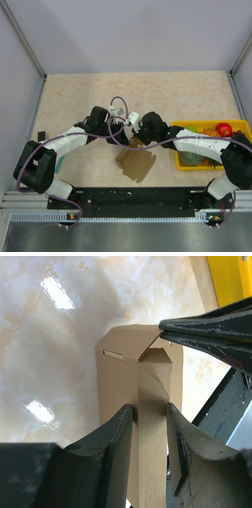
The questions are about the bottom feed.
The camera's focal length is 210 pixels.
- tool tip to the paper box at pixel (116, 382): 4 cm
